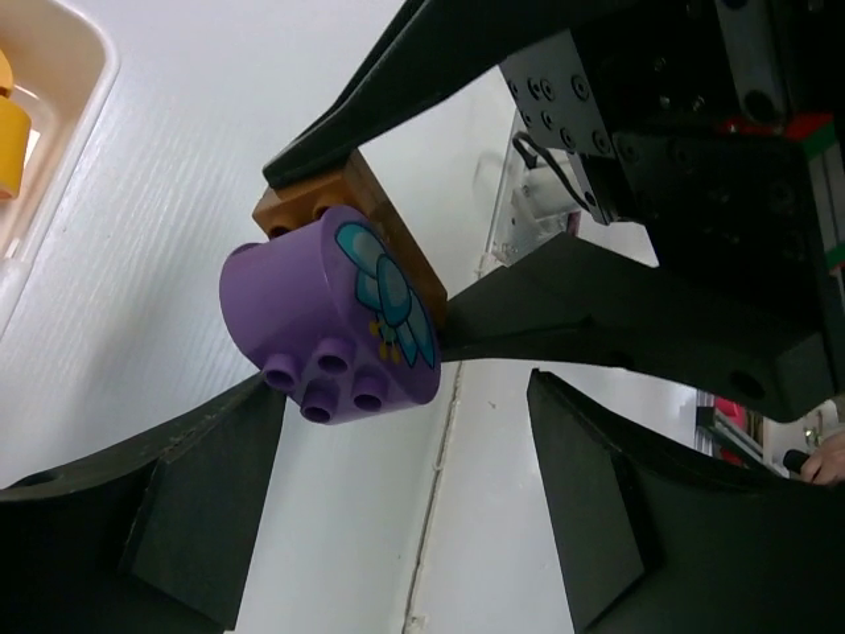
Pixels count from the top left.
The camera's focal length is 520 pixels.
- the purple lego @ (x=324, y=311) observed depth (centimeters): 11.8
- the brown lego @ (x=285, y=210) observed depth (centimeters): 14.3
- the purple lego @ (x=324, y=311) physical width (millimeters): 49
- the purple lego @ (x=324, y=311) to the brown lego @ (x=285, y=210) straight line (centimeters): 4.1
